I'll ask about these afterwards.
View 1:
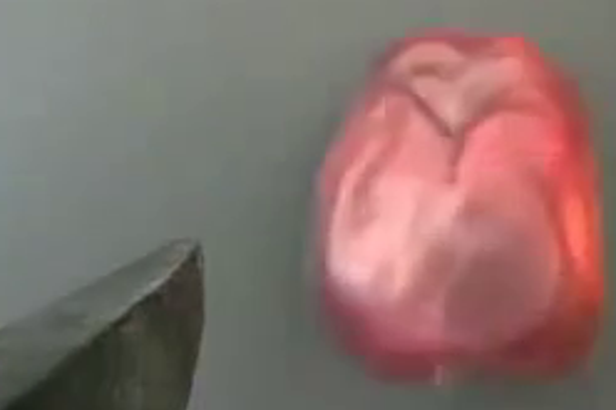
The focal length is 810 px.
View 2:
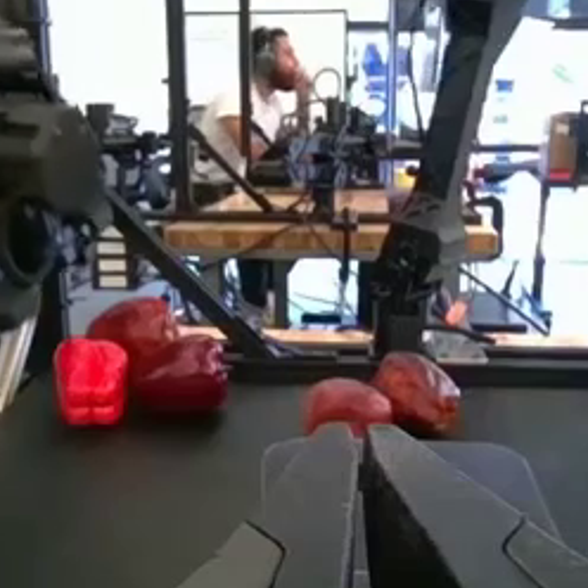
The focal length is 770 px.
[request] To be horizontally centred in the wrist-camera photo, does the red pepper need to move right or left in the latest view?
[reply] right
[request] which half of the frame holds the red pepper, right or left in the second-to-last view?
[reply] right
